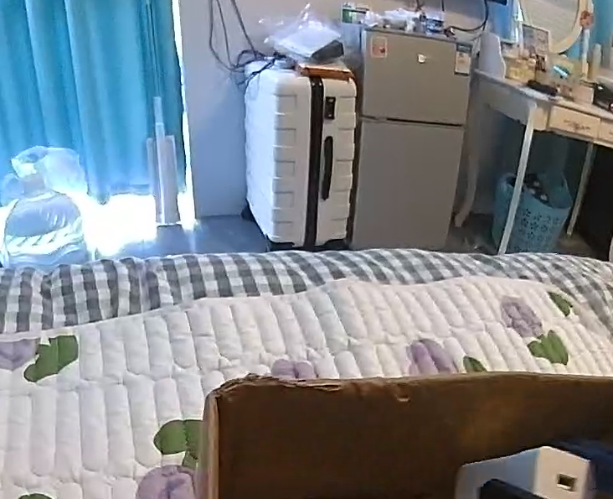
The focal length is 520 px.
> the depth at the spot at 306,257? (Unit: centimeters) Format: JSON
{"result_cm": 43.7}
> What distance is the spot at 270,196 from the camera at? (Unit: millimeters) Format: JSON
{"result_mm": 1694}
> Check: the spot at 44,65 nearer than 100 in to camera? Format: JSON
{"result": true}
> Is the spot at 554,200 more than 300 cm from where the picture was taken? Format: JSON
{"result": false}
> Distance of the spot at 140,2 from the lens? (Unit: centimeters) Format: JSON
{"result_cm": 170.8}
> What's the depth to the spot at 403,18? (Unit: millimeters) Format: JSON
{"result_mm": 1630}
